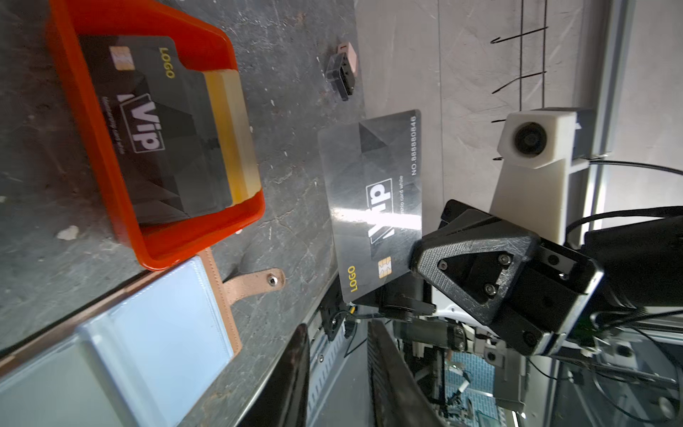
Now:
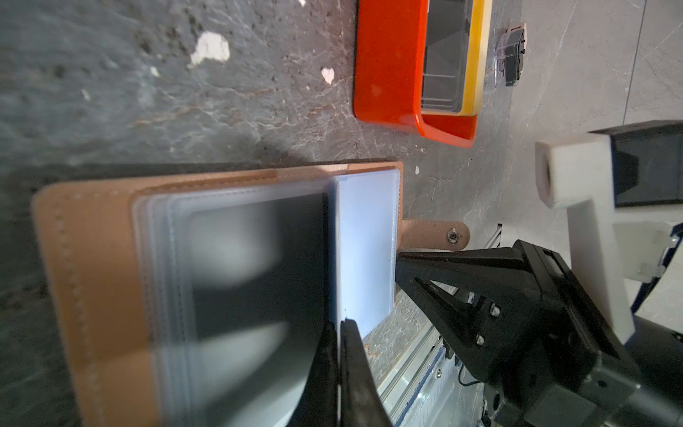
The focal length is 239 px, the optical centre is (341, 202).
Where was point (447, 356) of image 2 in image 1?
[331, 338]
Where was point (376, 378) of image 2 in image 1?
[237, 406]
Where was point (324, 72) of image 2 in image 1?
[62, 234]
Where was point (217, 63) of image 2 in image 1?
out of view
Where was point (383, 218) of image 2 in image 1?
[191, 301]
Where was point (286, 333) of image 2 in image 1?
out of view
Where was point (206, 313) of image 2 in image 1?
out of view
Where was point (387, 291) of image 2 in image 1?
[219, 347]
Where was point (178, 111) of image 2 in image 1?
out of view
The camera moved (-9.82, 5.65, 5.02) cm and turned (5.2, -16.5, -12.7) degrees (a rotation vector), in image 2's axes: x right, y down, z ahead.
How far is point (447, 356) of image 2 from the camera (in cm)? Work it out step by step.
Same point in image 1: (331, 338)
Lens distortion: small, but non-square pixels can throw off triangulation
Estimated depth ≈ 30.9 cm
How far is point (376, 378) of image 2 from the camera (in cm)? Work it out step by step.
Same point in image 1: (237, 406)
Lens distortion: small, but non-square pixels can throw off triangulation
Estimated depth ≈ 18.3 cm
